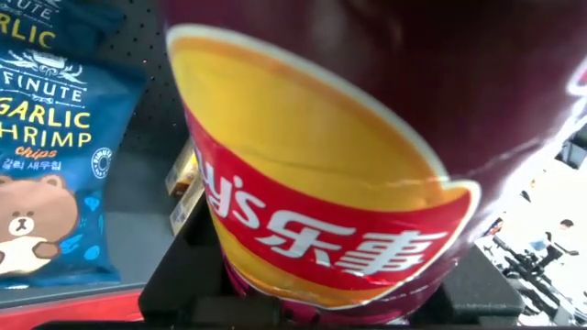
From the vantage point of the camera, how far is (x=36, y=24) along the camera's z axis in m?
0.315

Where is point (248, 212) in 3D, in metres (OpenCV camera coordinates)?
(-0.008, 0.009, 0.054)

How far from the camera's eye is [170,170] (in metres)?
0.519

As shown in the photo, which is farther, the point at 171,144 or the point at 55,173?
the point at 171,144

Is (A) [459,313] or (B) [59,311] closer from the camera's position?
(A) [459,313]

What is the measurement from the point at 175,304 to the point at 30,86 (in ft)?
1.027

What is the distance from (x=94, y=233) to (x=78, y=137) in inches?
3.85

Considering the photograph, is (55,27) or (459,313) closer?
(459,313)

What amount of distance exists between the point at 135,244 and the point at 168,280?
0.383m

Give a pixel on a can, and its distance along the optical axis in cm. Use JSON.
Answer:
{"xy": [348, 137], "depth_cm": 4.1}

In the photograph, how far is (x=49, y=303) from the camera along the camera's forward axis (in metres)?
0.298

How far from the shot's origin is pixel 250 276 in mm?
67

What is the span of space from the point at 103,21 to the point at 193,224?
0.391 meters

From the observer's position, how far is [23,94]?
0.272 m

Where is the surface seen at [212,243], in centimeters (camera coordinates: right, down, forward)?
(-2.2, 2.4, 8.7)

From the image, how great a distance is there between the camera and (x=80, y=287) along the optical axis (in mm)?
323

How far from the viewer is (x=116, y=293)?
0.341 meters

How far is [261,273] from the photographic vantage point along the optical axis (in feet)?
0.211
